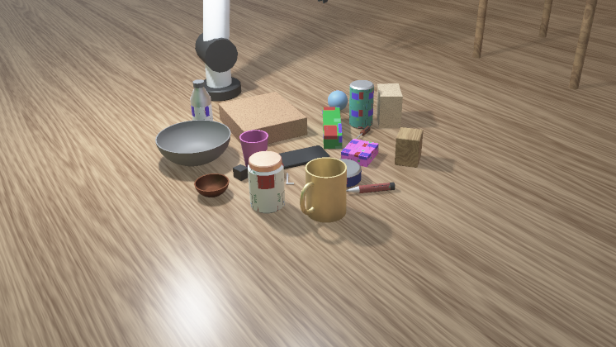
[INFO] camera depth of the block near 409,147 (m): 1.40
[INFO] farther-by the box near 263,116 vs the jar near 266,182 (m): 0.36
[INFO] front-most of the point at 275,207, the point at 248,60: point at 275,207
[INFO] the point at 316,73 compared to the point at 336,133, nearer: point at 336,133
